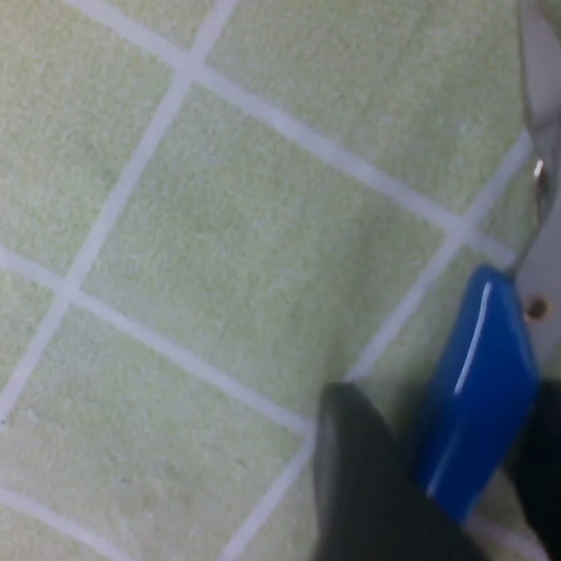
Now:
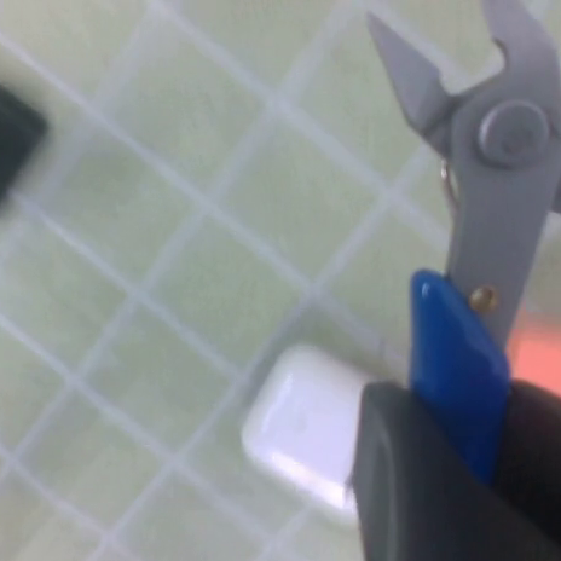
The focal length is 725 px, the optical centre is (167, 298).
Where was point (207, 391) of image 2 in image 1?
out of view
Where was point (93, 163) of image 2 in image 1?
out of view
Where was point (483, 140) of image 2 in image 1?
moved
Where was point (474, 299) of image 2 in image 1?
moved
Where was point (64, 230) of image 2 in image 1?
out of view
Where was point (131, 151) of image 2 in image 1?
out of view
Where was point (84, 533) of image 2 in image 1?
out of view
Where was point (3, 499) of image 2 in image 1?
out of view
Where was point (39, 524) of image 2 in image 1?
out of view
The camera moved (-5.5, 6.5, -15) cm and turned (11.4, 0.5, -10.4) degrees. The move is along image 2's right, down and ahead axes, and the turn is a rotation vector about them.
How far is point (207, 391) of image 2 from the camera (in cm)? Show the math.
In image 1: out of view, so can't triangulate
Depth ≈ 28.0 cm
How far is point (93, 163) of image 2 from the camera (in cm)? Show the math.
In image 1: out of view, so can't triangulate
Depth ≈ 27.3 cm
